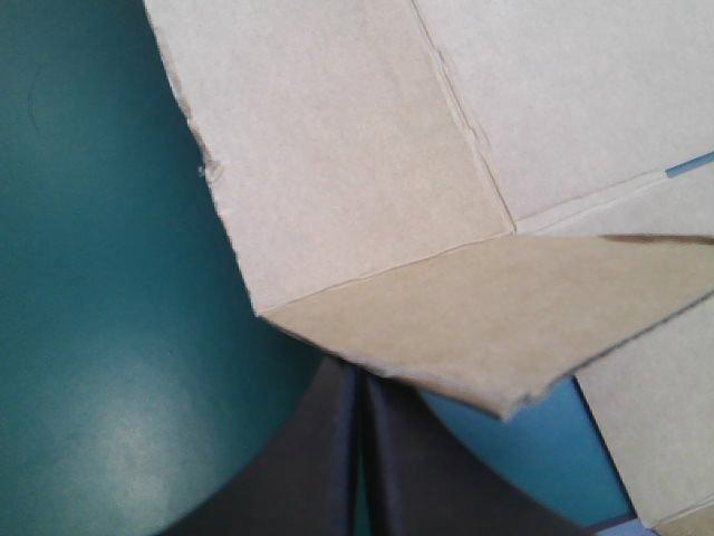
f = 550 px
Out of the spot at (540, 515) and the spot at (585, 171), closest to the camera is the spot at (540, 515).
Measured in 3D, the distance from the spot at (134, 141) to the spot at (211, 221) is 44 millimeters.
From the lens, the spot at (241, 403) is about 190 millimeters away.
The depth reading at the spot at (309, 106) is 192 millimeters.
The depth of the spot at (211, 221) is 202 millimeters.
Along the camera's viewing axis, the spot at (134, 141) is 209 millimeters out.
